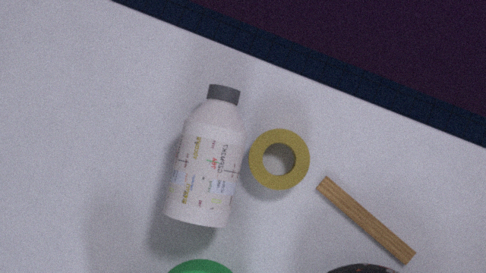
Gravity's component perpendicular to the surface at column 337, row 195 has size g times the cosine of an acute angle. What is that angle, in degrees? Roughly 0°
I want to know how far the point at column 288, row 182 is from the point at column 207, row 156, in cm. Roughly 8.8 centimetres
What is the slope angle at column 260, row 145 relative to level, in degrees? Roughly 0°
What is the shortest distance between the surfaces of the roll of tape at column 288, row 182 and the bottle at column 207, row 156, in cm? Roughly 0.7 centimetres
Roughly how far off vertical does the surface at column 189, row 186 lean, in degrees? Roughly 72°
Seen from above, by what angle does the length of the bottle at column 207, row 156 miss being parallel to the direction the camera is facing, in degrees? Roughly 12°
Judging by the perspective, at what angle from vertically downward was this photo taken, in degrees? Roughly 3°
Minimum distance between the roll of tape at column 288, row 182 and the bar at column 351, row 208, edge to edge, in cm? Roughly 1.8 centimetres
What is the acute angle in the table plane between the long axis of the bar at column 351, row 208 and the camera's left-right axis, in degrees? Roughly 41°
